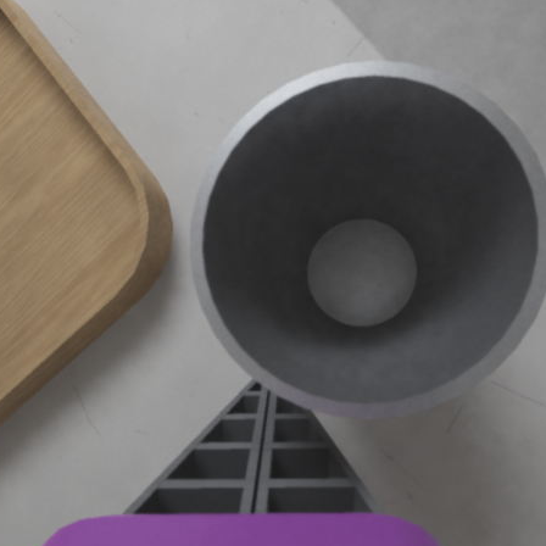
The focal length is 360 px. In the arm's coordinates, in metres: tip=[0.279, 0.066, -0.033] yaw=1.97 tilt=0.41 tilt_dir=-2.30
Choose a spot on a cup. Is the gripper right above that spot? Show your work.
Cup: pixel (373, 239)
Going straight down, the gripper lands at: (280, 377)
Gap right in the image: about 0.041 m
Gap up in the image: about 0.059 m
Image right, in the arm's axes = (cos(yaw), sin(yaw)) = (cos(1.97), sin(1.97)) = (-0.389, 0.921)
Image up, in the arm's axes = (-sin(yaw), cos(yaw)) = (-0.921, -0.389)
Move = gap right * image right + gap up * image up = 0.041 * (-0.389, 0.921) + 0.059 * (-0.921, -0.389) = (-0.070, 0.015) m
Target = tip + move = (0.279, 0.066) + (-0.070, 0.015) = (0.209, 0.081) m
Length of the move = sqrt((-0.070)^2 + 0.015^2) = 0.072 m
Lined up (within 0.02 m)? 0.072 >= 0.02, so no
